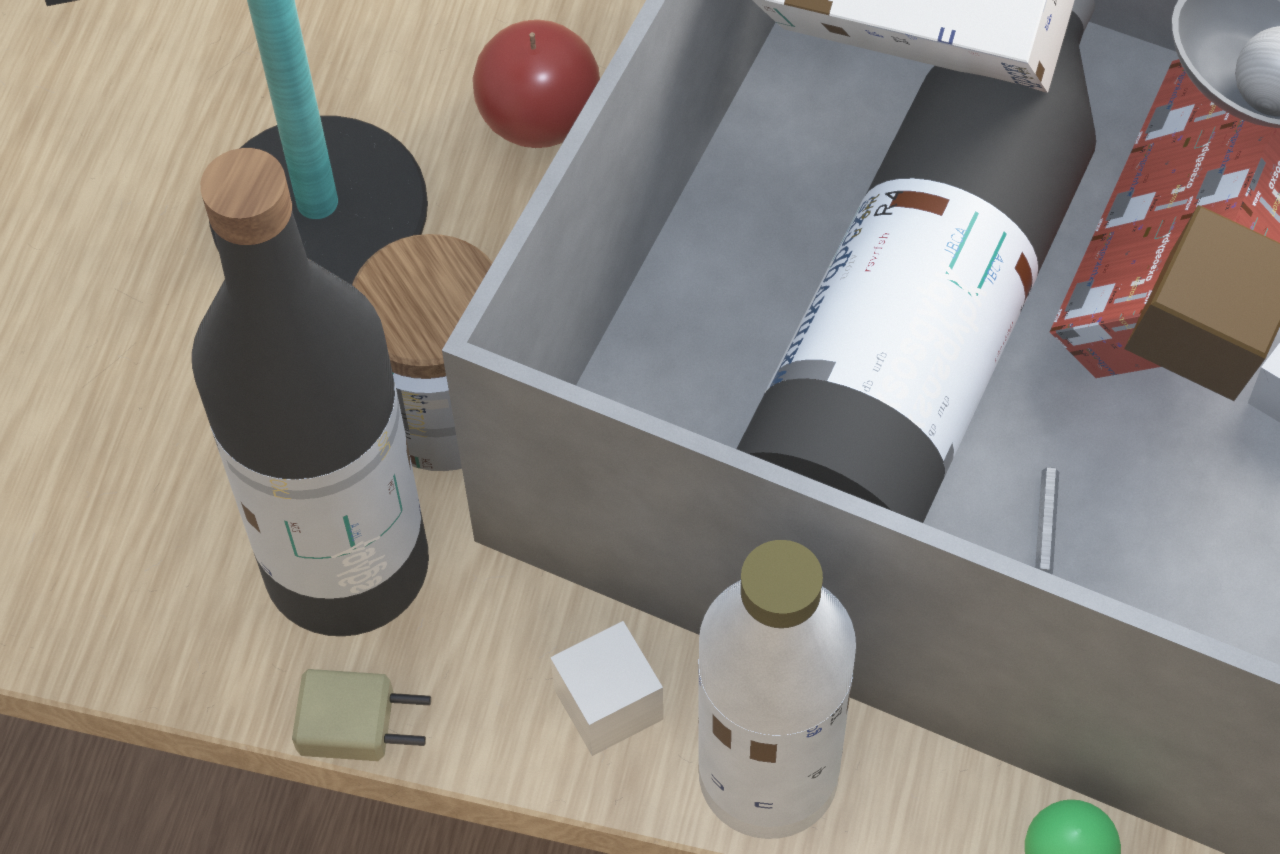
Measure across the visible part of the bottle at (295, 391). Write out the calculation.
Real span ≈ 7.4 cm
Endpoints: (206, 414), (391, 368)
Span in pixels = √((391 − 206)² + (414 − 368)²) = 191 px
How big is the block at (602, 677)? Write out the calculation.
Real span ≈ 4.7 cm
Endpoints: (583, 641), (632, 735)
Span in pixels = √((632 − 583)² + (735 − 641)²) = 106 px
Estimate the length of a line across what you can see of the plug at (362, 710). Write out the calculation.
Real span ≈ 3.7 cm
Endpoints: (359, 759), (365, 673)
Span in pixels = √((365 − 359)² + (759 − 673)²) = 86 px
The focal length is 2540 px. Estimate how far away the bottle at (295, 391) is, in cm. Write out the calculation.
Distance from the camera = focal length × real span / span in pixels = 2540 × 7.4 / 191 = 98.4 cm
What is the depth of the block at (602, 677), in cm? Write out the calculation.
Distance from the camera = focal length × real span / span in pixels = 2540 × 4.7 / 106 = 112.6 cm
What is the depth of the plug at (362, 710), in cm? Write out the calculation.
Distance from the camera = focal length × real span / span in pixels = 2540 × 3.7 / 86 = 109.3 cm
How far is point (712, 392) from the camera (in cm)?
119.4
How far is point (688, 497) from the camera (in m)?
1.025
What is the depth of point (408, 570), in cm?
112.2
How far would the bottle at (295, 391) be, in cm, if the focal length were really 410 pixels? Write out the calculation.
Distance from the camera = focal length × real span / span in pixels = 410 × 7.4 / 191 = 15.9 cm
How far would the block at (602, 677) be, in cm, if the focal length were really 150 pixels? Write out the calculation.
Distance from the camera = focal length × real span / span in pixels = 150 × 4.7 / 106 = 6.7 cm
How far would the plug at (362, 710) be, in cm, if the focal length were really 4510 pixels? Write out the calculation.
Distance from the camera = focal length × real span / span in pixels = 4510 × 3.7 / 86 = 194.0 cm
